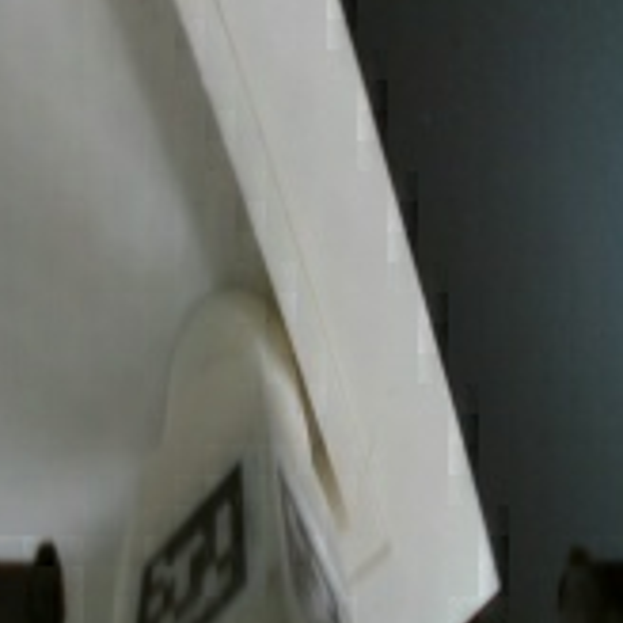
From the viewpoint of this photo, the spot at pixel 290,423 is 12 cm away.
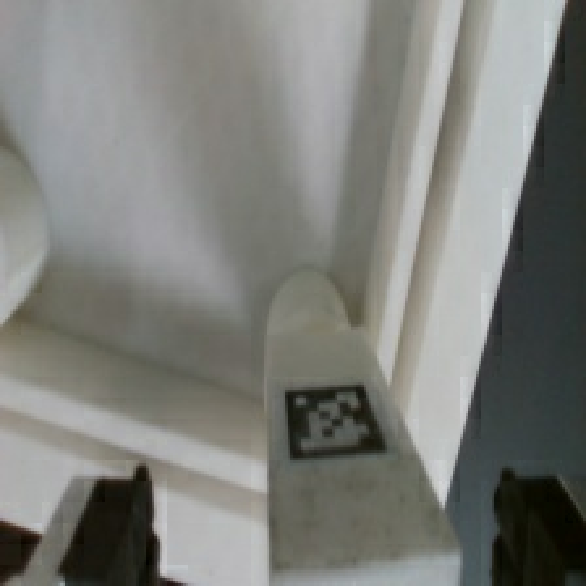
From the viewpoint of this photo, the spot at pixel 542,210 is 16 cm away.
